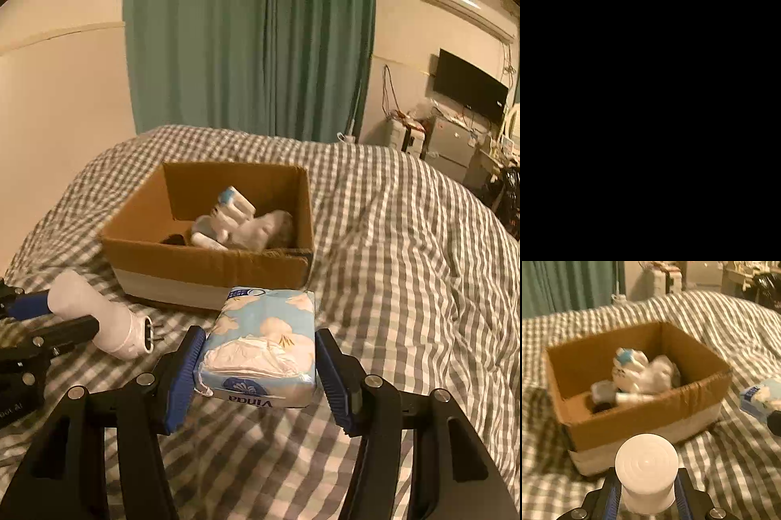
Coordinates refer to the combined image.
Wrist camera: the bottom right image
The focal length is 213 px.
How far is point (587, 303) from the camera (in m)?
1.987
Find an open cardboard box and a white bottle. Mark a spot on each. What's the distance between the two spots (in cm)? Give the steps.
Open cardboard box: at (655, 416), depth: about 21.8 cm
White bottle: at (646, 474), depth: about 10.0 cm
Difference across the image: about 3.2 cm
Depth difference = 21.8 - 10.0 = 11.8 cm
Straight-line distance = sqrt(difference across the image^2 + depth difference^2) = sqrt(3.2^2 + 11.8^2) = 12.2 cm
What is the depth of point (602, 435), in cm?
20.5
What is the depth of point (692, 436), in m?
0.297
